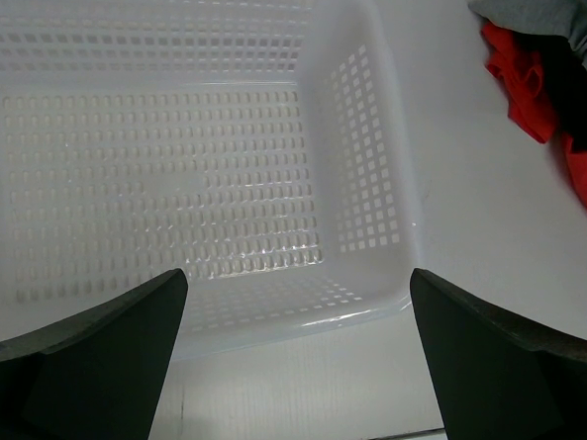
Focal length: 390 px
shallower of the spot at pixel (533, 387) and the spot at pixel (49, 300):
The spot at pixel (533, 387)
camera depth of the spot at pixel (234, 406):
0.33 m
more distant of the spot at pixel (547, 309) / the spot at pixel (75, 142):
The spot at pixel (547, 309)
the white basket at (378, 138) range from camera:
0.31 m
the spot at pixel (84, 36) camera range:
0.30 m
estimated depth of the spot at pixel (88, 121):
0.34 m
